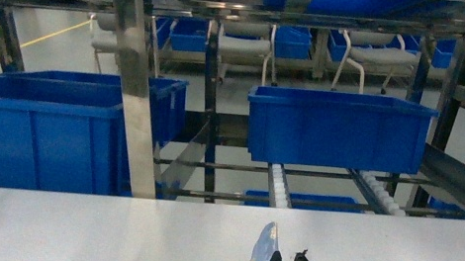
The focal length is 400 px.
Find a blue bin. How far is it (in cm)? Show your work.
Position in the image: (298, 127)
Edge pixels: (249, 122), (424, 137)
Size in the image = sqrt((424 - 249)^2 + (137 - 122)^2) = 176 px
True size ≈ 44.9 cm
Depth = focal length * true size / size in the image = 400 * 44.9 / 176 = 102.0 cm
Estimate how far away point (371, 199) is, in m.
0.908
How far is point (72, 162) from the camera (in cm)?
67.0
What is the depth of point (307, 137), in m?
1.020
